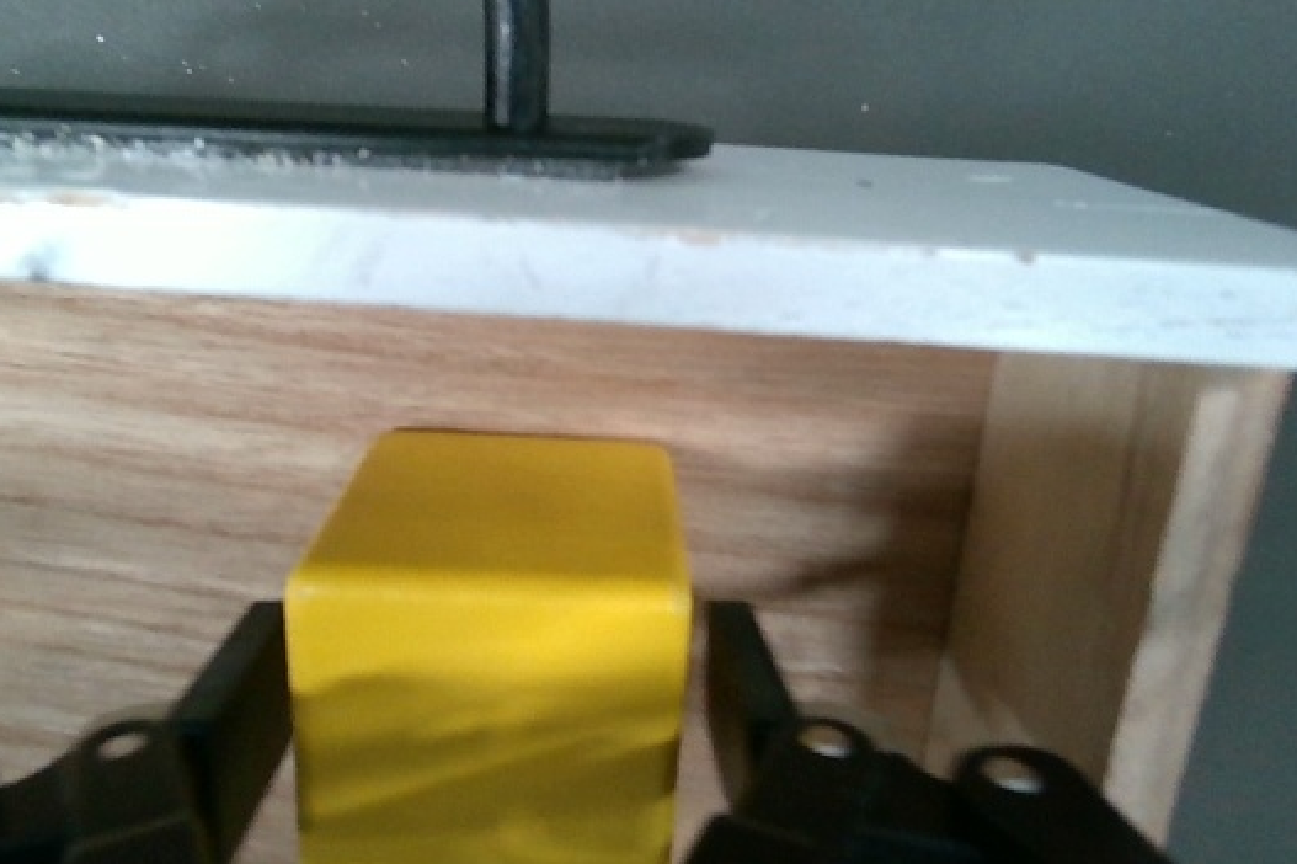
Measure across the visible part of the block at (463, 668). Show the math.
True size ≈ 4.9 cm
Edges: (289, 663), (685, 675)
Size in the image = √((685 − 289)² + (675 − 663)²) = 396 px
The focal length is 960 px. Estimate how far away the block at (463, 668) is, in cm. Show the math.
Distance from the camera = focal length × true size / size in the image = 960 × 4.9 / 396 = 11.9 cm
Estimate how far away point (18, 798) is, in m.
0.109
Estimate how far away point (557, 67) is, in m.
0.258
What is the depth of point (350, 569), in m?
0.118
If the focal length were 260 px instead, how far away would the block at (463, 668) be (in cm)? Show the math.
Distance from the camera = focal length × true size / size in the image = 260 × 4.9 / 396 = 3.2 cm
